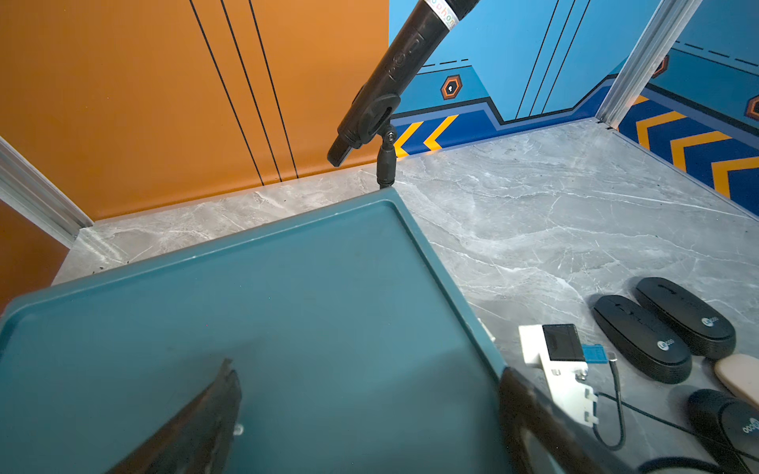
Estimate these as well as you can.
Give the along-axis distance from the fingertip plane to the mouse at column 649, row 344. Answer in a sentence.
Moving straight along its axis, the tool tip reaches the level of the mouse at column 649, row 344 after 5.8 in.
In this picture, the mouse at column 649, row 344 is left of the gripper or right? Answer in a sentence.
Horizontally, the mouse at column 649, row 344 is offset from the gripper to the right.
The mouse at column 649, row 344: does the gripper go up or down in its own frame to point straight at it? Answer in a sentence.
In the gripper's own frame, the vertical direction toward the mouse at column 649, row 344 is down.
